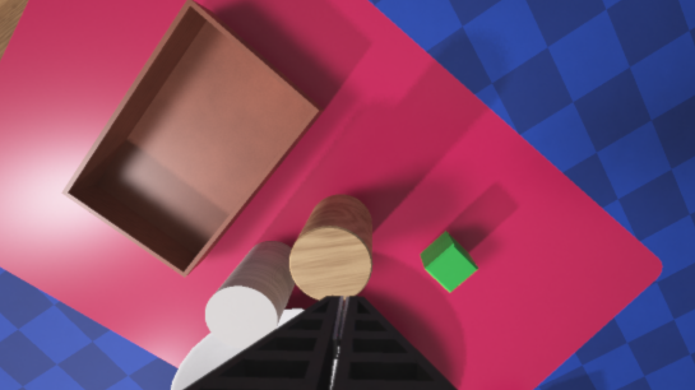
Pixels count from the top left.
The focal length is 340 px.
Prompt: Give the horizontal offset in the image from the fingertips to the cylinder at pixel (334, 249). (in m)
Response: 0.010 meters to the left.

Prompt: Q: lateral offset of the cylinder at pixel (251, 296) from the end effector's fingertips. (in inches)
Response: 2.2 inches to the left.

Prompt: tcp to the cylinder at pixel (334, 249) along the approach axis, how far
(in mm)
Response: 55 millimeters.

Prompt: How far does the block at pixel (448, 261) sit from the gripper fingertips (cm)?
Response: 11.5 centimeters.

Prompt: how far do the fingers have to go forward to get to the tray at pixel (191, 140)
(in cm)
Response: 11.5 centimeters.

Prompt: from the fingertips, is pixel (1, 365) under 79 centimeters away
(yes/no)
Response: Yes.

